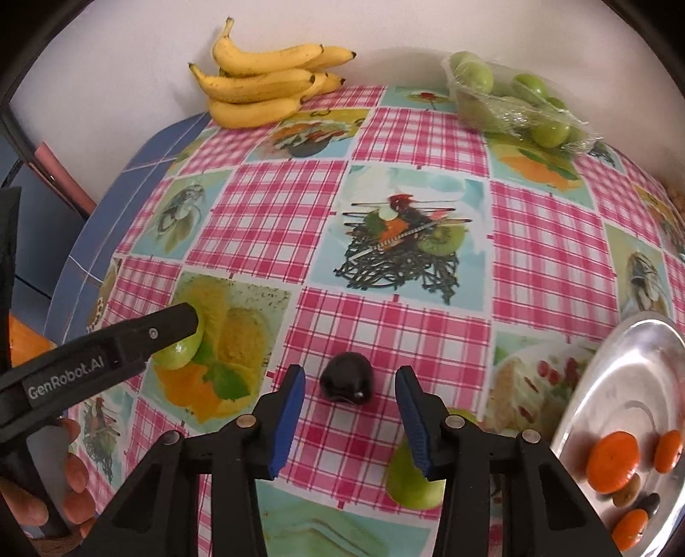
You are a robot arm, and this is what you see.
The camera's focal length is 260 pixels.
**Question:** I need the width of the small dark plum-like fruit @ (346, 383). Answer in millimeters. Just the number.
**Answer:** 28

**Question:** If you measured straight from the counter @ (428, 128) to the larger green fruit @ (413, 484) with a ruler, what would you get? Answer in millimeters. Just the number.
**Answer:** 292

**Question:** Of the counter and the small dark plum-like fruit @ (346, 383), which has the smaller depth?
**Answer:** small dark plum-like fruit

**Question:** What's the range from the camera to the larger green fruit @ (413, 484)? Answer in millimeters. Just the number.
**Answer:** 91

